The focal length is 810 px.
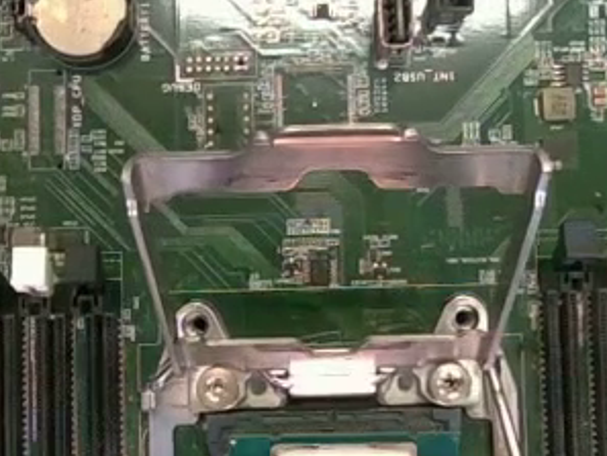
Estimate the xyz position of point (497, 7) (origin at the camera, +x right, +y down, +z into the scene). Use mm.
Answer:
(41, -47, 173)

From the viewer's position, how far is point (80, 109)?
0.171 meters

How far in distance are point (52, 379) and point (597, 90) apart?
128 mm

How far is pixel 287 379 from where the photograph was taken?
16.3 centimetres

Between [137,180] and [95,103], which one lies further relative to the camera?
[95,103]

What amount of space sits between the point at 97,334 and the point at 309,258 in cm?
4.6

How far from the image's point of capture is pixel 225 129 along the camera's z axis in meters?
0.171

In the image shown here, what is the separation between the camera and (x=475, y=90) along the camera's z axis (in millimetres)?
171

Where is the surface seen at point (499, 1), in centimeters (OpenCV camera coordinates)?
(4.2, -4.8, 17.3)

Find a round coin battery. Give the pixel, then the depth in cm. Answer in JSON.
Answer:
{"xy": [82, 9], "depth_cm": 16.7}

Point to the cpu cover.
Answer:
[342,146]

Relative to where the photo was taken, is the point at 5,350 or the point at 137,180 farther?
the point at 5,350

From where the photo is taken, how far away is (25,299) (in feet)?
0.533

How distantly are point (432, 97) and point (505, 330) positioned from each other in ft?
0.167

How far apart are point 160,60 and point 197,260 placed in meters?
0.043

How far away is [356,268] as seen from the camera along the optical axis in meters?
0.169

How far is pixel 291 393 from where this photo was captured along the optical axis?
0.535 ft

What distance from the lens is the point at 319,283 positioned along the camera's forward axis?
0.169 metres
